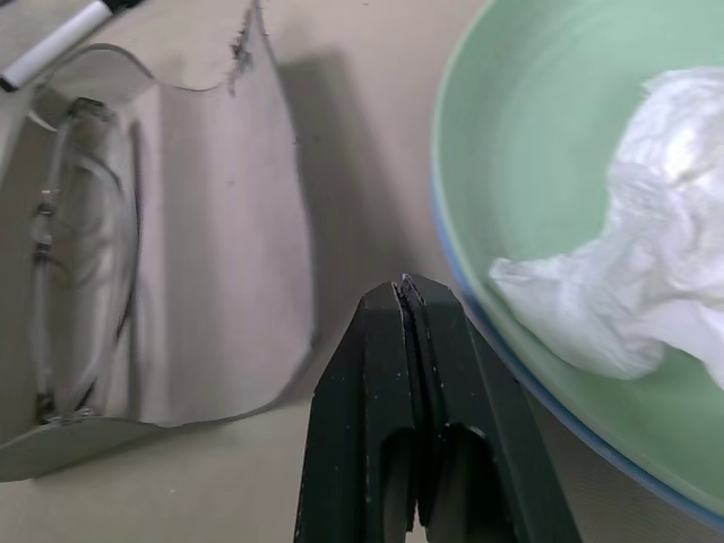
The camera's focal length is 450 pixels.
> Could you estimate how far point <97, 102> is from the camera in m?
0.190
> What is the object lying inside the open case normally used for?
Helping someone see clearly
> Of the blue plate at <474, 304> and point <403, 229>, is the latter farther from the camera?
yes
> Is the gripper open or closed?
The gripper is closed, with its two fingers together.
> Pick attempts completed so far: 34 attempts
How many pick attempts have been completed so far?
34 attempts
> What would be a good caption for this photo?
A dark gripper points between an open case holding glasses and a green plate with crumpled white tissue on it.
